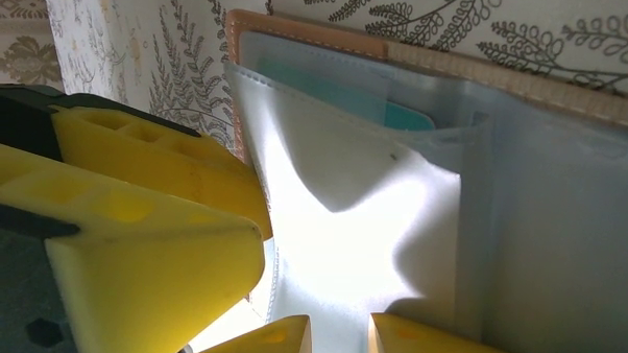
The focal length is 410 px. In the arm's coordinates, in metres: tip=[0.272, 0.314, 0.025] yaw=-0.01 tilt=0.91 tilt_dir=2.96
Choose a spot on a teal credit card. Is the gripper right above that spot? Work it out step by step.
Teal credit card: pixel (356, 100)
Where the gripper would land: (370, 318)
Offset right in the picture ≈ -0.006 m
Offset up in the picture ≈ 0.051 m
Picture right, in the arm's axes = (cos(yaw), sin(yaw)) = (cos(-0.01), sin(-0.01)) = (1.000, -0.010)
Picture up, in the arm's axes = (-sin(yaw), cos(yaw)) = (0.010, 1.000)
Move = offset right × picture right + offset up × picture up = -0.006 × (1.000, -0.010) + 0.051 × (0.010, 1.000) = (-0.005, 0.051) m
Target = tip + move = (0.272, 0.314) + (-0.005, 0.051) = (0.267, 0.365) m
Distance to move = √((-0.005)² + 0.051²) = 0.051 m
Lined up (within 0.02 m)? 0.051 ≥ 0.02, so no
